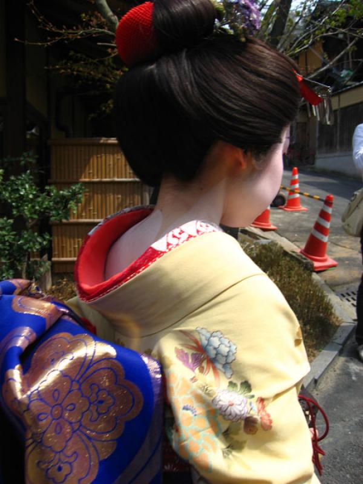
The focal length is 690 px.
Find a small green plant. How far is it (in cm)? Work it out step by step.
Position in the image: (298, 293)
Endpoints: (263, 244), (330, 338)
Apparent size = √((330 - 263)² + (338 - 244)²) = 115 px
Real size ≈ 82.4 cm
Distance from the camera = focal length × real size / apparent size = 690 × 82.4 / 115 = 494.4 cm
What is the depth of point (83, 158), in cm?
543.0
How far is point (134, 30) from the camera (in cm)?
237.4
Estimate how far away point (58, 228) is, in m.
5.455
